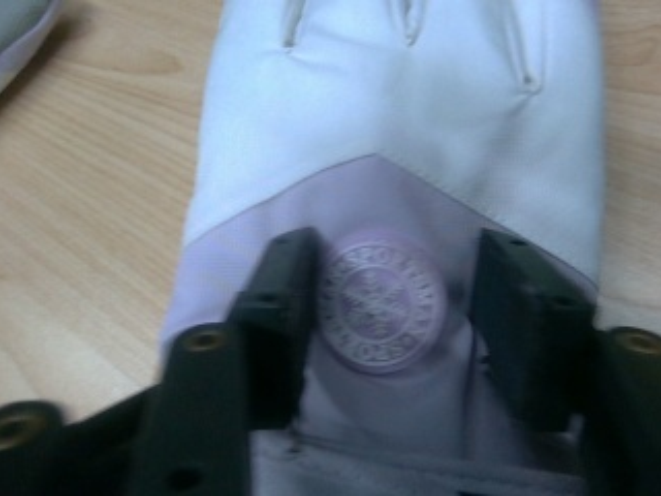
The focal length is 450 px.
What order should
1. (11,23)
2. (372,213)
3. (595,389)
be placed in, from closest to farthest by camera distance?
1. (595,389)
2. (372,213)
3. (11,23)

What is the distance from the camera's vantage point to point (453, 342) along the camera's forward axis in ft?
0.303

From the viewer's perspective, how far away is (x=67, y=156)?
0.543 ft

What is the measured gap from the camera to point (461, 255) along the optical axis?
3.80 inches

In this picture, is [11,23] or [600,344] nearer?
[600,344]

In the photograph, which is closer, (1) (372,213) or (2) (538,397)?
(2) (538,397)

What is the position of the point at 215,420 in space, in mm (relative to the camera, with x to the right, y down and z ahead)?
(-14, 21, 54)

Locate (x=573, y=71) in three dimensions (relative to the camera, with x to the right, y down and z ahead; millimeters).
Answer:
(55, -40, 99)

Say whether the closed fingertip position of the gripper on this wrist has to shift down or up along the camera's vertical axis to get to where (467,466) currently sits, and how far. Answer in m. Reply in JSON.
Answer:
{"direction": "down", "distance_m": 0.033}

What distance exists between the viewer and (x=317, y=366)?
0.092 m

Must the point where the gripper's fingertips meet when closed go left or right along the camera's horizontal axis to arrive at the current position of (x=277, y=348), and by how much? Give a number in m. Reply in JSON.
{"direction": "left", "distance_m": 0.022}

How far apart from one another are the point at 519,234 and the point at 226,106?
7.4 centimetres

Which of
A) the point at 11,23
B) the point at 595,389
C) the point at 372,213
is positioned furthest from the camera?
the point at 11,23

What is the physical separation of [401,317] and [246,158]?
1.95 inches

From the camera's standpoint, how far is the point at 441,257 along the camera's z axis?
0.096m

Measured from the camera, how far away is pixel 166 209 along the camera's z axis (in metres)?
0.148

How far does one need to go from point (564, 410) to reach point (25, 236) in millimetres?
169

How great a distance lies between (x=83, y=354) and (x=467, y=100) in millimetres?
129

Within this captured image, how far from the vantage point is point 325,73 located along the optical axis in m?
0.102

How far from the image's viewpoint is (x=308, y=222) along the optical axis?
9.8cm

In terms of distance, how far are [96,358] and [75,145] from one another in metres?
0.080

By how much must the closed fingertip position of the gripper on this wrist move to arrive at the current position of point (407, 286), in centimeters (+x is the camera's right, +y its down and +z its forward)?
(0.2, -0.1, -2.0)

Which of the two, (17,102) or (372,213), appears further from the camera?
(17,102)

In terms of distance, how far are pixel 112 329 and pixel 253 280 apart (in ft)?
0.262

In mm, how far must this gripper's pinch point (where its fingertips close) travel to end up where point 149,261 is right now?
77

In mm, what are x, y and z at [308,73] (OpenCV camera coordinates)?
(-5, -40, 103)

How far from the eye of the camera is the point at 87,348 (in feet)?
0.451
